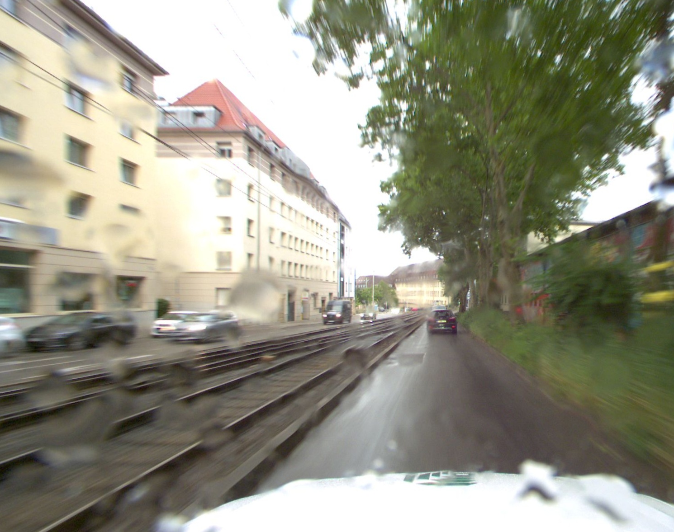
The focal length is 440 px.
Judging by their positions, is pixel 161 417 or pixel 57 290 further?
pixel 57 290

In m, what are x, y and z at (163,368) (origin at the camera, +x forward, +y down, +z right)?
(11.81, 2.54, -4.06)

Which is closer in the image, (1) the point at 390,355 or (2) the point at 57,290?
(1) the point at 390,355

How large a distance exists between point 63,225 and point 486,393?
83.0ft

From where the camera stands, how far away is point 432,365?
10.6m

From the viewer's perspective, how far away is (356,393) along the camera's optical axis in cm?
739

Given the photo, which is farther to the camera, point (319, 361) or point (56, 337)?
point (56, 337)

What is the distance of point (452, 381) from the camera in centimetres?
821

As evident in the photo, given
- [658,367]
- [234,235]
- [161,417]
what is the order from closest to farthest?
1. [658,367]
2. [161,417]
3. [234,235]

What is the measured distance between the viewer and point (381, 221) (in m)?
54.7

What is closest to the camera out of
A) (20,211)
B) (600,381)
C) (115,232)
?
(600,381)

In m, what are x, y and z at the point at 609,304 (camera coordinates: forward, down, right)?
(7.60, 0.72, 5.30)

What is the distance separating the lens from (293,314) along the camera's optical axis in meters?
51.4

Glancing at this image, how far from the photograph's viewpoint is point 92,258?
27874mm

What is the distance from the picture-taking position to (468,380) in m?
8.15

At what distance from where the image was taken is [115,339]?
21772 millimetres

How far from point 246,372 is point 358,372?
2.43 meters

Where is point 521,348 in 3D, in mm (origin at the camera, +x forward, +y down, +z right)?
(9854, 1955, 4498)

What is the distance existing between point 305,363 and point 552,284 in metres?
7.00

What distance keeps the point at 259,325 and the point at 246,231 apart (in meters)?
8.04

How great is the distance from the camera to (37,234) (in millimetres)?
24701

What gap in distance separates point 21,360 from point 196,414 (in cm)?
1133

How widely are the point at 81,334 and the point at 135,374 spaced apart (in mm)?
10355
